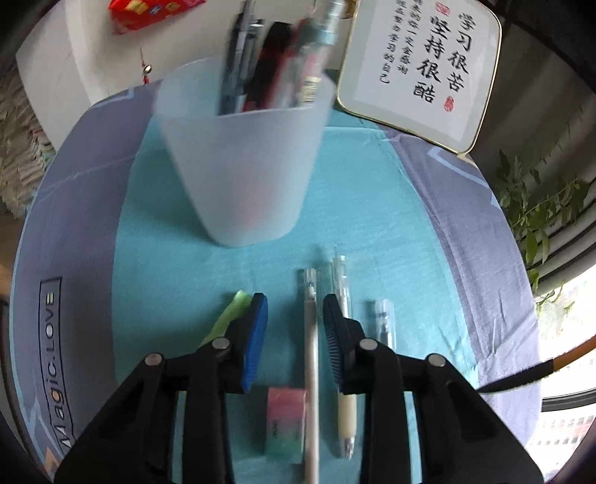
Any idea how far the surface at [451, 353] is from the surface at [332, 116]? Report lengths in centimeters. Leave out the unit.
24.3
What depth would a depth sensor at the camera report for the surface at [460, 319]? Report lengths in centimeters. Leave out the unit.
13.6
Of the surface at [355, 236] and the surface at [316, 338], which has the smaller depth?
surface at [316, 338]
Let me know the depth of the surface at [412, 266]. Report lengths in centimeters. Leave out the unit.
15.0
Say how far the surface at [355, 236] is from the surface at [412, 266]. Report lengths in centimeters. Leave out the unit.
4.8
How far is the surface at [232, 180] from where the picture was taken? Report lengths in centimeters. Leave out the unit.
8.4
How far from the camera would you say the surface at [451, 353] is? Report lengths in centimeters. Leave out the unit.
12.3
